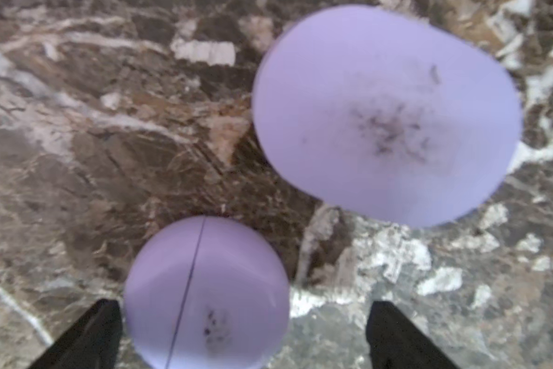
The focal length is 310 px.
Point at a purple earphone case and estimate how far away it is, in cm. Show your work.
Location: (207, 302)
Endpoints: (123, 300), (289, 300)
Apparent size = 289 - 123 = 166 px
Actual size ≈ 4.8 cm
Distance from the camera = focal length × actual size / apparent size = 310 × 4.8 / 166 = 9.0 cm
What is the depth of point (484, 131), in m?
0.07
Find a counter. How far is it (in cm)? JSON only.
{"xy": [1, 104], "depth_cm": 9.3}
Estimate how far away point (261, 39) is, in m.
0.09
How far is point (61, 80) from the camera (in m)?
0.09
